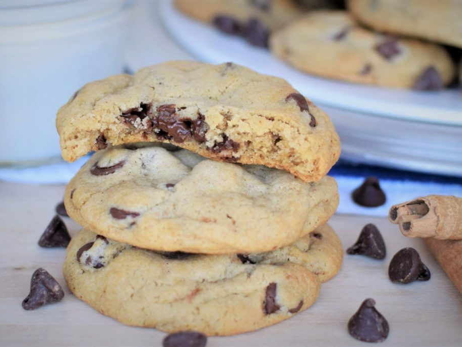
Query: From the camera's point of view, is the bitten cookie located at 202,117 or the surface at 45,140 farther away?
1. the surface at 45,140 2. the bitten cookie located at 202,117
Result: 1.
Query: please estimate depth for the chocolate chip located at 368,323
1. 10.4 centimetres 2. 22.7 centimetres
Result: 2.
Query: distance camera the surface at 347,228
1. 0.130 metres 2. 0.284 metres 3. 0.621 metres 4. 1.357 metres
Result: 2.
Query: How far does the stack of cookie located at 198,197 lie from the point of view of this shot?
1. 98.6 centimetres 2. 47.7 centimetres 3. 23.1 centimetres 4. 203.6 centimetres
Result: 3.
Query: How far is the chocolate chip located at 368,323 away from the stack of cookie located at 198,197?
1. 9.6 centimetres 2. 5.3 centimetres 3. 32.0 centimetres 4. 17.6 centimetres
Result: 2.
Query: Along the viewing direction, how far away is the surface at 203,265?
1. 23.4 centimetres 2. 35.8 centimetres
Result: 1.
